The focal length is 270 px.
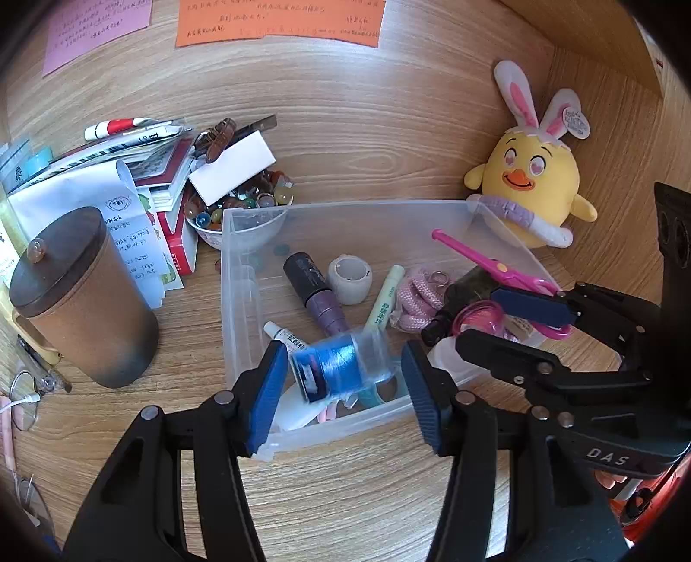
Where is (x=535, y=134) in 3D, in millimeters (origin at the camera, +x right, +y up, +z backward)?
(255, 198, -250)

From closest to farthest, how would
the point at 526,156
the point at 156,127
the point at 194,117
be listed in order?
the point at 156,127
the point at 194,117
the point at 526,156

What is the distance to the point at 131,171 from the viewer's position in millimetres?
124

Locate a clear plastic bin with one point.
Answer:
[242, 302]

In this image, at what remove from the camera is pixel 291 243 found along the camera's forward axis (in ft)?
0.734

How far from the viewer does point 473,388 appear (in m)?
0.189

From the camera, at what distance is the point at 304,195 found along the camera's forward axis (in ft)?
1.030

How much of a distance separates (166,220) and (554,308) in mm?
275

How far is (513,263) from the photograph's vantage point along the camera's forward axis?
0.226 m

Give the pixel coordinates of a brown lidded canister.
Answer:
(82,298)

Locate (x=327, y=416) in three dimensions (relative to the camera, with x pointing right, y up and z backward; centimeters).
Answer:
(-1.2, -8.4, -15.0)

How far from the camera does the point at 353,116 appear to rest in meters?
0.262

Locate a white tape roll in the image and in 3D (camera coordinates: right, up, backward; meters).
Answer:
(349, 279), at (0.002, 0.002, -0.232)

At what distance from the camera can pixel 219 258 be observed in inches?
9.86

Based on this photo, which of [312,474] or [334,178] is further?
[334,178]

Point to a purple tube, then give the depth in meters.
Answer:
(317, 294), 0.201 meters

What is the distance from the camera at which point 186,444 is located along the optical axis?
0.200ft

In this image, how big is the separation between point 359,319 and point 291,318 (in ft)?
0.185

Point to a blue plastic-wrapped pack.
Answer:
(334, 368)

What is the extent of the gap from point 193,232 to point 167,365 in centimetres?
13.3

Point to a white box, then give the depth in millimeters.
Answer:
(233, 166), 192 millimeters

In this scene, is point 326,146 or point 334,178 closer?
point 326,146
